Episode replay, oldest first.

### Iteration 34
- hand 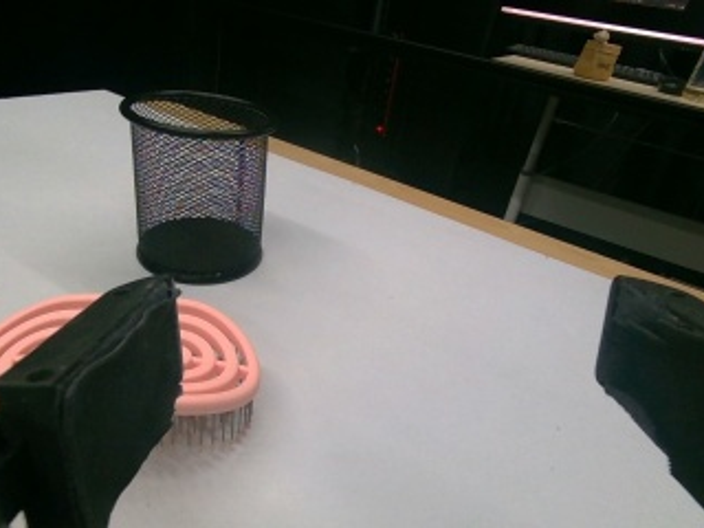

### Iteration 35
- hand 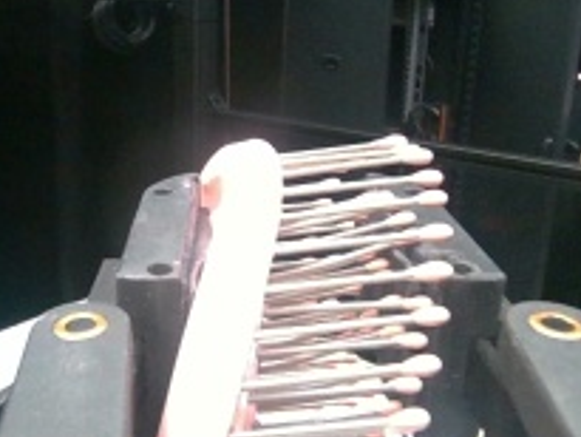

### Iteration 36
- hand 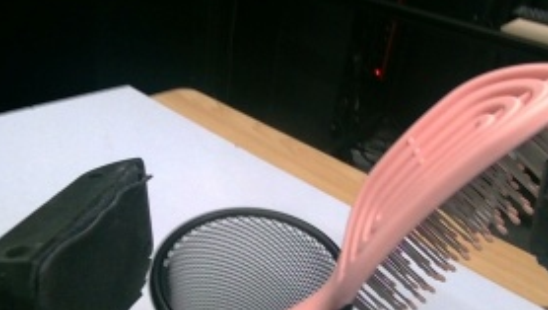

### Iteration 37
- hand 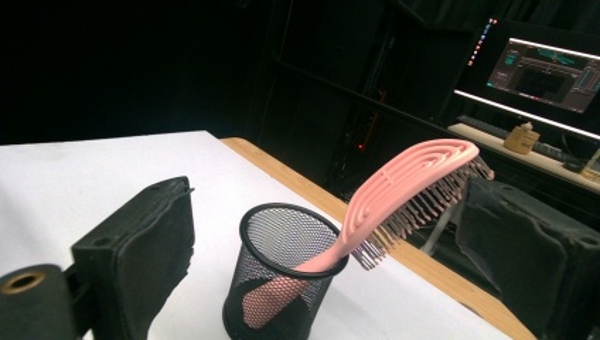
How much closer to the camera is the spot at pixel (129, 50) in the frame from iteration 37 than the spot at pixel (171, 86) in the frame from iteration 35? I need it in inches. 16.9
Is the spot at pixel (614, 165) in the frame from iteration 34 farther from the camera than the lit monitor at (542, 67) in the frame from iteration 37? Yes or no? yes
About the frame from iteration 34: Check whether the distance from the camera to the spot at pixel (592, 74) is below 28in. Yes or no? no
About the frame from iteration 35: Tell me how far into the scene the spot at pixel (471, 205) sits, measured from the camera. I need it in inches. 78.9
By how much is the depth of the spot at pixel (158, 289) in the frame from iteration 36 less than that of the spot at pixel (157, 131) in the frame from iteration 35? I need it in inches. 52.0
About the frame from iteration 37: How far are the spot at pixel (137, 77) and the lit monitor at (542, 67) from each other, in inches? 63.2
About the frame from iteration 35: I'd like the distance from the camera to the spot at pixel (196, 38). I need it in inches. 55.4
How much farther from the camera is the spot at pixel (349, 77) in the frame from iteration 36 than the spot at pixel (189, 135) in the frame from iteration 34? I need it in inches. 55.0
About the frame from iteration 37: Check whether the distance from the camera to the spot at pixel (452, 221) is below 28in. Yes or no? no
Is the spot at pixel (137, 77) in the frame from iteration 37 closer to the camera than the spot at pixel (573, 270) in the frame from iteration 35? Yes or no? yes
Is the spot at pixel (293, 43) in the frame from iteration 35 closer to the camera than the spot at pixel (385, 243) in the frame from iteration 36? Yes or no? no
